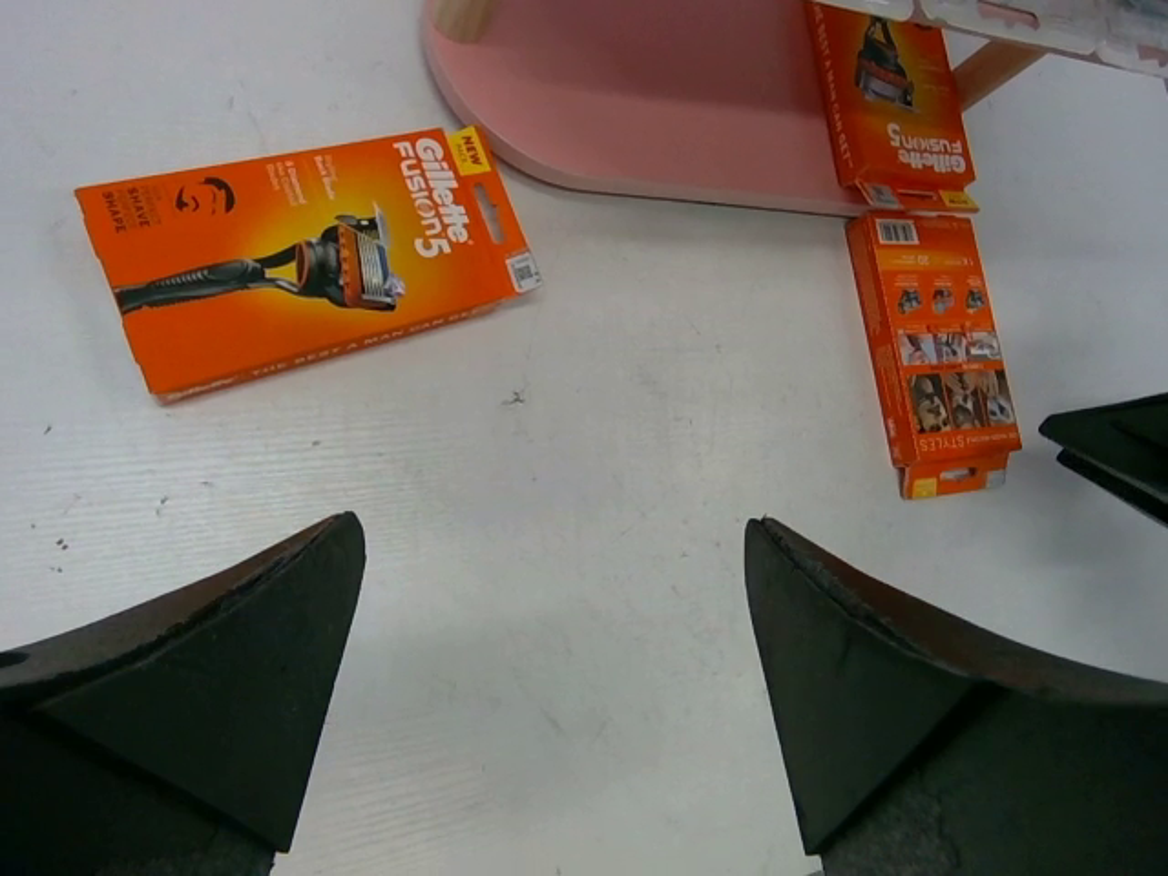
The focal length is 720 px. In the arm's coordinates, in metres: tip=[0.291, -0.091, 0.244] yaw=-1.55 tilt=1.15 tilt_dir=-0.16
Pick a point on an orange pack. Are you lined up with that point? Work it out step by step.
Orange pack: pixel (261, 265)
Spot straight below the gripper: (405, 575)
Error right in the picture ~ -0.080 m
Error up in the picture ~ 0.142 m
Picture right, in the arm's axes = (cos(yaw), sin(yaw)) = (cos(-1.55), sin(-1.55)) = (0.021, -1.000)
Picture up, in the arm's axes = (-sin(yaw), cos(yaw)) = (1.000, 0.021)
Move = error right * picture right + error up * picture up = -0.080 * (0.021, -1.000) + 0.142 * (1.000, 0.021) = (0.140, 0.083) m
Target = tip + move = (0.291, -0.091) + (0.140, 0.083) = (0.431, -0.008) m
Length of the move = sqrt(0.140**2 + 0.083**2) = 0.163 m
Lined up (within 0.02 m)? 0.163 >= 0.02, so no
